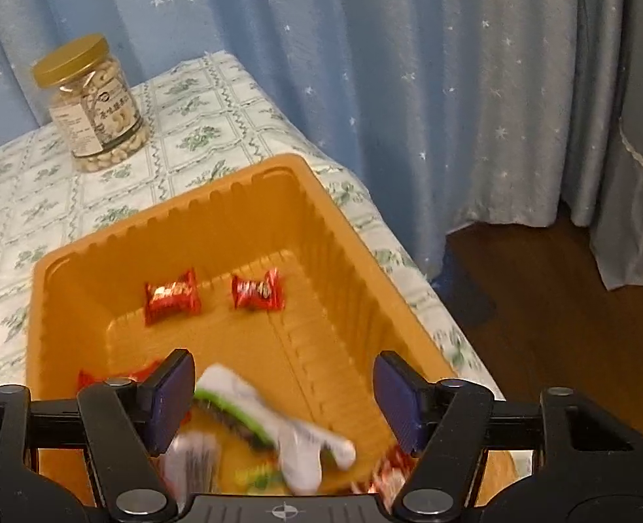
Need the closer of the orange plastic tray at 57,315 and the white-and-green wrapper at 299,439 to the camera. Answer: The white-and-green wrapper is closer to the camera.
What's the 3D distance the gold lid at 72,60 to the white-and-green wrapper at 299,439? Answer: They're about 0.441 meters apart.
Could you work out the distance between the orange plastic tray at 57,315 and the spot at 127,166? Answer: Roughly 0.254 meters.
Estimate the camera's range to the gold lid at 72,60. Answer: 0.438 meters, roughly.
Let me know the depth of the spot at 74,347. Answer: Its depth is about 0.296 meters.
Estimate the distance between the camera and the spot at 127,166. Answer: Depth: 0.504 meters.
Answer this for the image: the spot at 299,270 closer to the camera than the spot at 324,262? Reply YES or NO. Answer: NO
From the camera's point of view, is the spot at 311,190 more than 0.5 meters away? Reply YES or NO. Answer: NO
